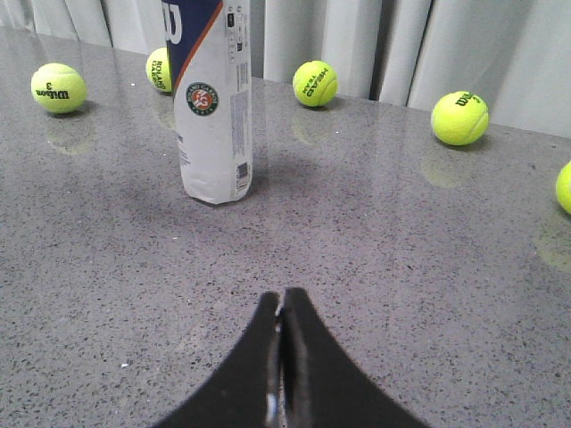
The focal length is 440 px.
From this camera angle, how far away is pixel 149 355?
300 mm

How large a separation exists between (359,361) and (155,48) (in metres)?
0.754

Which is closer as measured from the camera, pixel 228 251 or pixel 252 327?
pixel 252 327

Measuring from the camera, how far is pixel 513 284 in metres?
0.365

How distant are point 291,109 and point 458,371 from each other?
1.512ft

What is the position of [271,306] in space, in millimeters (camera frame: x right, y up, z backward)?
(-3, -24, -102)

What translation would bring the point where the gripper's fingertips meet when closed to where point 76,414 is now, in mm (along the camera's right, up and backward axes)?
(-127, -94, -149)

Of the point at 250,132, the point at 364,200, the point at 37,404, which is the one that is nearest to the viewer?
the point at 37,404

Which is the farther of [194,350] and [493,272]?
[493,272]

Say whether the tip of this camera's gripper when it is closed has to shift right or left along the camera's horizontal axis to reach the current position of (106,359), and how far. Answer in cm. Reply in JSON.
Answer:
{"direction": "left", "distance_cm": 12.1}

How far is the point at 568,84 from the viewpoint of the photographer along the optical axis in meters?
0.579

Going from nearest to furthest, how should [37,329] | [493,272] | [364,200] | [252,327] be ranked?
[252,327], [37,329], [493,272], [364,200]

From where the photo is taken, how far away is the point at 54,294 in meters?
0.344

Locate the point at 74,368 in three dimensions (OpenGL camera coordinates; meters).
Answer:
(-0.136, -0.108, -0.291)

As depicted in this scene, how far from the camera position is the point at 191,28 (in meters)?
0.342

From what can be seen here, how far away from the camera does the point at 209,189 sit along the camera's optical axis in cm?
42.9

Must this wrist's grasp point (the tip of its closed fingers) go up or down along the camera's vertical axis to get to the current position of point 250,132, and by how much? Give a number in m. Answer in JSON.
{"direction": "up", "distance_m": 0.101}

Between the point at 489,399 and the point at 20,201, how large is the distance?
448mm

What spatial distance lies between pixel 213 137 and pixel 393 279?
0.201 meters

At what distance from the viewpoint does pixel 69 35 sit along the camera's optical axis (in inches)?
37.45

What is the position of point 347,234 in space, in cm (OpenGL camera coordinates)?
(6.1, -2.9, -41.4)

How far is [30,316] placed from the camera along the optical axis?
32.5 centimetres

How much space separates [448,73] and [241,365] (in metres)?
0.643

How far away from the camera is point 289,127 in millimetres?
611

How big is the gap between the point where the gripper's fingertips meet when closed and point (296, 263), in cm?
26.4

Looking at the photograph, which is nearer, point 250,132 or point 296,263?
point 296,263

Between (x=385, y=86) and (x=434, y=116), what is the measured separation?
0.484 feet
